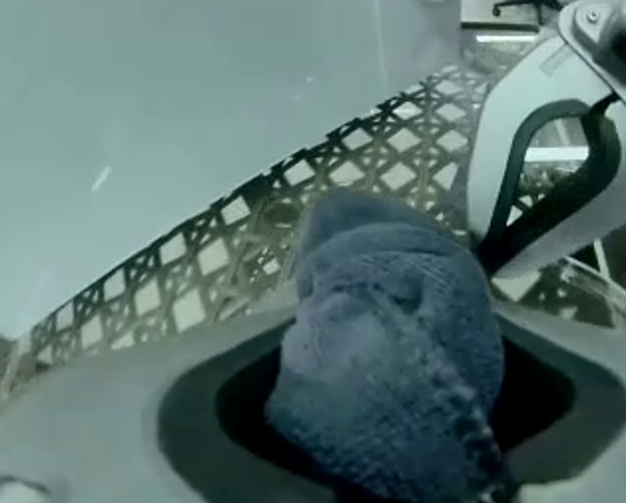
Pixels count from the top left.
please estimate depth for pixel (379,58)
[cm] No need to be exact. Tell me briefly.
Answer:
Pixel (379,58) lies at roughly 19 cm from the camera.
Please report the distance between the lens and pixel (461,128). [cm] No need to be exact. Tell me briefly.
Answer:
Along the camera's viewing axis, pixel (461,128) is 22 cm out.
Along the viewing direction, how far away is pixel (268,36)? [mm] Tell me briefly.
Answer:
Measured from the camera, pixel (268,36) is 147 mm away.
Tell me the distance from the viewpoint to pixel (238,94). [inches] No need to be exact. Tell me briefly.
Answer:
The range from the camera to pixel (238,94) is 7 in.
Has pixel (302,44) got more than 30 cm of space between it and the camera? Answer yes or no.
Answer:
No
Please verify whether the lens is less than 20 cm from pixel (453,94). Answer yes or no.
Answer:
No
